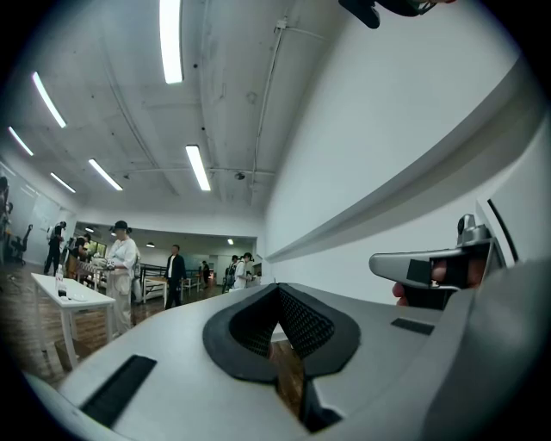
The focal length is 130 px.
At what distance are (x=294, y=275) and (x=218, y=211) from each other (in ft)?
9.507

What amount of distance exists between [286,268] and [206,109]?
2.733m

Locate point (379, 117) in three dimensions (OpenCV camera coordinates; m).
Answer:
(0.487, -0.489, 0.426)

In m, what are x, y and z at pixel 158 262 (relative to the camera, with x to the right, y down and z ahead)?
(-5.190, 1.860, 4.397)

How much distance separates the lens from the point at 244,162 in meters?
2.539

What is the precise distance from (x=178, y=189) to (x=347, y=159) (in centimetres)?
421.6

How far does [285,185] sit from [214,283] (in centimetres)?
533.8

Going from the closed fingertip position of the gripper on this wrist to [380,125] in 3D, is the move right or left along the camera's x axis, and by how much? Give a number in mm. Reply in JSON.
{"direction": "right", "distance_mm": 475}

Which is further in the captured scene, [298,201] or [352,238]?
[298,201]

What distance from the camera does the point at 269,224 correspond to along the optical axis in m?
2.922

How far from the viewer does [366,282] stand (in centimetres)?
65.7

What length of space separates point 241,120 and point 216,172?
132.5cm

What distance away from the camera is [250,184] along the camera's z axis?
2.745 metres

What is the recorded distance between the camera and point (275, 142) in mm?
1976

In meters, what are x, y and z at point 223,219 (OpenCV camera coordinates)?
(-1.547, -0.023, 3.588)

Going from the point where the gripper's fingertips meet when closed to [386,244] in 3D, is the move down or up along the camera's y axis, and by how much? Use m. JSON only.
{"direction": "down", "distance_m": 0.075}

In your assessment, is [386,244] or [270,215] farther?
[270,215]

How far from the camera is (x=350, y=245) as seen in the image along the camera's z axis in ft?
2.723

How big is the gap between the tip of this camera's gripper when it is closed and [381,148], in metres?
0.684

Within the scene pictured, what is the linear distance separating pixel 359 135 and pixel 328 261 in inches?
37.84

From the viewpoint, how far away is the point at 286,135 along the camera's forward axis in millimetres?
1856

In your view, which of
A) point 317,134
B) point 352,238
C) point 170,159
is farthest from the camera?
point 170,159

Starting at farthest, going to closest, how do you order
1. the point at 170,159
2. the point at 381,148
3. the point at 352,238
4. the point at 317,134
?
the point at 170,159 → the point at 317,134 → the point at 352,238 → the point at 381,148

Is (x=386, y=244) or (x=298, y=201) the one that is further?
(x=298, y=201)

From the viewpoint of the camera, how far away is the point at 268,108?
4.720ft

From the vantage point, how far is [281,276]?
7.799 ft

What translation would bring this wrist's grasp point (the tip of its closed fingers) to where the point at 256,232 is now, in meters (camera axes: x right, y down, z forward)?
(-0.612, 0.322, 3.590)
